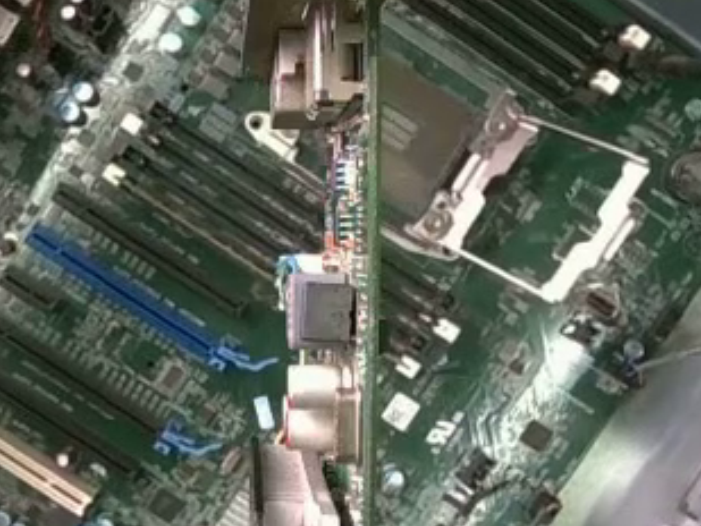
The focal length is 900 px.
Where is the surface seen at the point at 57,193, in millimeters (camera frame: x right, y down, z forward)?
(-117, -28, 348)

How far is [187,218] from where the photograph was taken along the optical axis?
0.362 m

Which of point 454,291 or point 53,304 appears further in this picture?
point 454,291

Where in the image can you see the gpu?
(352, 359)

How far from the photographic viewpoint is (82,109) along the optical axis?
1.170ft

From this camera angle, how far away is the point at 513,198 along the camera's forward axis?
37.8 cm

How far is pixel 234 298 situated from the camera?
0.363 metres

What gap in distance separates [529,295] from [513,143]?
0.063m

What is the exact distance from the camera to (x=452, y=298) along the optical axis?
0.366 meters

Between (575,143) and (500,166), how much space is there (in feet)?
0.122

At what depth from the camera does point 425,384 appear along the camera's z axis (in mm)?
374

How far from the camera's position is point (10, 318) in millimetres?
357

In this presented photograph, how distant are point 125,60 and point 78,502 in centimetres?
18.1

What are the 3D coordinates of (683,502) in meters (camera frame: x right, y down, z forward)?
(0.145, 0.105, 0.401)

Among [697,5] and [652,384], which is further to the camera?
[652,384]

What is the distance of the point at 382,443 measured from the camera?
1.224ft

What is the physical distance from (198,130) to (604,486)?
0.231 m
